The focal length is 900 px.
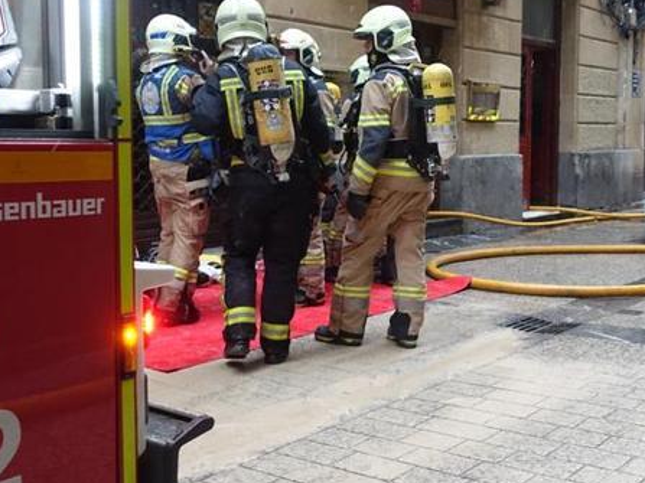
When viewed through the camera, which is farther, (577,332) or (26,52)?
(577,332)

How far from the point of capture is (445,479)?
133 inches

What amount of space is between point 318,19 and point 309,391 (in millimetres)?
5124

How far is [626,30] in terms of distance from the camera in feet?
47.6

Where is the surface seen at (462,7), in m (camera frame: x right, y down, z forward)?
(1.69, -2.83, 10.77)

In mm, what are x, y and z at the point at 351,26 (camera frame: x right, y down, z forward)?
(299, -2200, 9206)

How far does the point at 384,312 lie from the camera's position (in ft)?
20.8

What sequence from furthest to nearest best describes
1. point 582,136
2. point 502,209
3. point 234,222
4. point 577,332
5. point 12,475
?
point 582,136
point 502,209
point 577,332
point 234,222
point 12,475

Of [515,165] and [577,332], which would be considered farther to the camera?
[515,165]

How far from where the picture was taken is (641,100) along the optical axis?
50.5 feet

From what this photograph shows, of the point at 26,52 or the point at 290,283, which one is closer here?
the point at 26,52

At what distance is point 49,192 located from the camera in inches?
81.1

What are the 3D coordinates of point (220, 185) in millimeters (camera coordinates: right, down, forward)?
(-549, -305, 4936)

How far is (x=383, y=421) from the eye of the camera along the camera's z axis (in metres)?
4.07

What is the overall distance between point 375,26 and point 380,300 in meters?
2.25

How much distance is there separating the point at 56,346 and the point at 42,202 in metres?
0.33

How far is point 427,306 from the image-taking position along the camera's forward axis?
6.54 metres

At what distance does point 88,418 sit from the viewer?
7.26ft

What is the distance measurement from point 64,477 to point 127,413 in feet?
0.72

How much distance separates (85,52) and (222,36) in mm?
2750

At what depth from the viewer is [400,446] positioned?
3.75 meters

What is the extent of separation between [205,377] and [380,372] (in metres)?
0.92

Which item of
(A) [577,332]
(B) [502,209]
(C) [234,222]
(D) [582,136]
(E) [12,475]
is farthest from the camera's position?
(D) [582,136]
